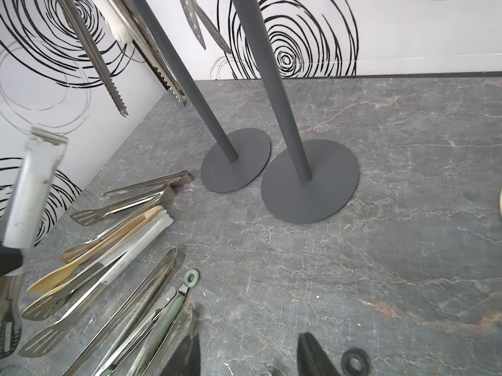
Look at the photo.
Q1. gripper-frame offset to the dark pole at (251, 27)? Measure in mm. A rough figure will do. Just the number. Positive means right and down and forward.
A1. (+1, -114, +192)

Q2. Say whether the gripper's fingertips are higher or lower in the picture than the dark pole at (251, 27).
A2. lower

